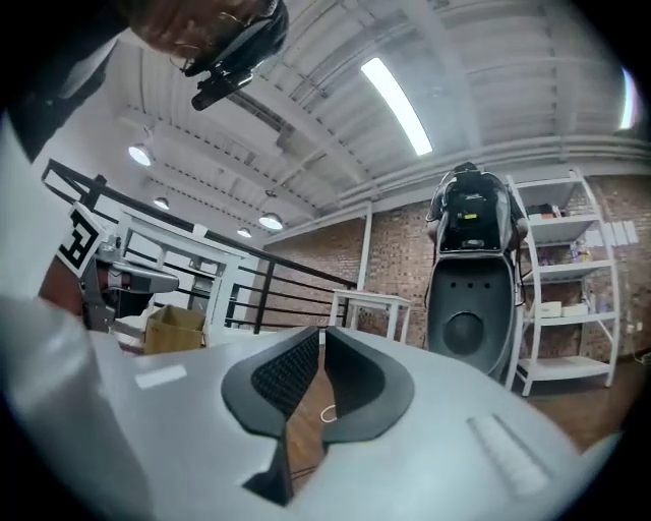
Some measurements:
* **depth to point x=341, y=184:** 3.44 m
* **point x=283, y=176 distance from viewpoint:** 3.65 m
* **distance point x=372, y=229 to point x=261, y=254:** 2.24 m
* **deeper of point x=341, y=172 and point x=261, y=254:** point x=341, y=172
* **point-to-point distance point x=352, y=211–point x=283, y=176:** 1.99 m
